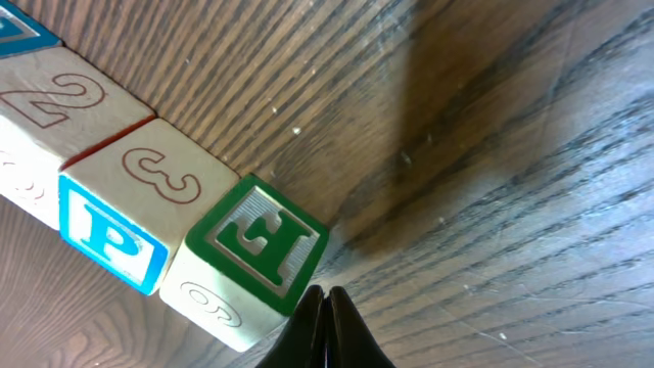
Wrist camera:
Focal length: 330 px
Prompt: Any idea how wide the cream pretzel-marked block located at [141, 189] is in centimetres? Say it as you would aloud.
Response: three centimetres

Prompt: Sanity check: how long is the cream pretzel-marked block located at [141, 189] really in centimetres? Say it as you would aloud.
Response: four centimetres

